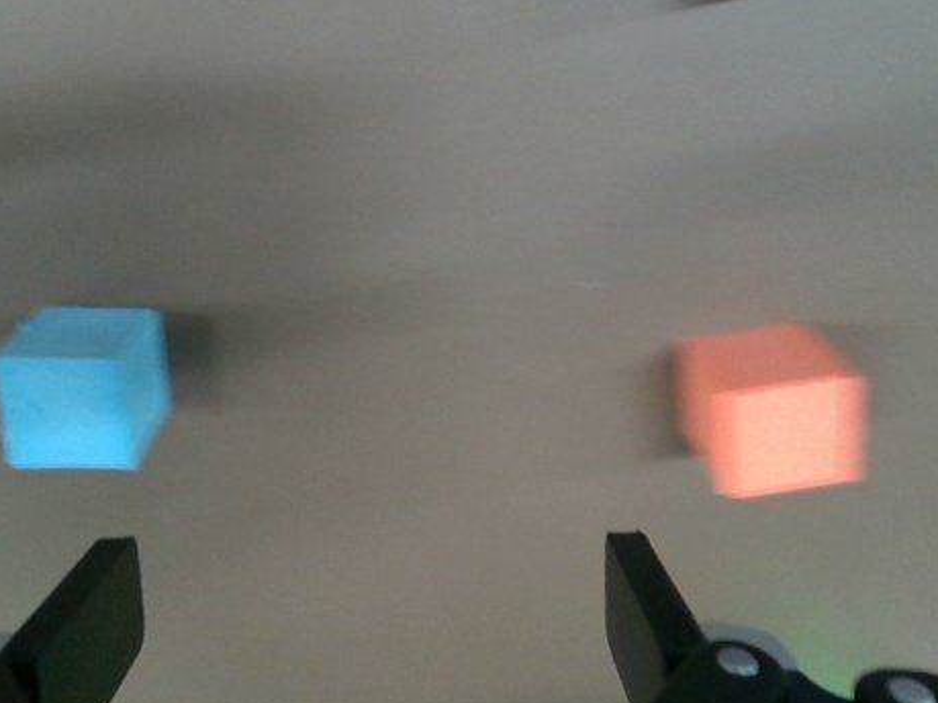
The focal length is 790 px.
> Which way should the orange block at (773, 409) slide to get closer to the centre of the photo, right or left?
left
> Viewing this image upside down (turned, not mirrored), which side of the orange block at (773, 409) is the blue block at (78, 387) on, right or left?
right
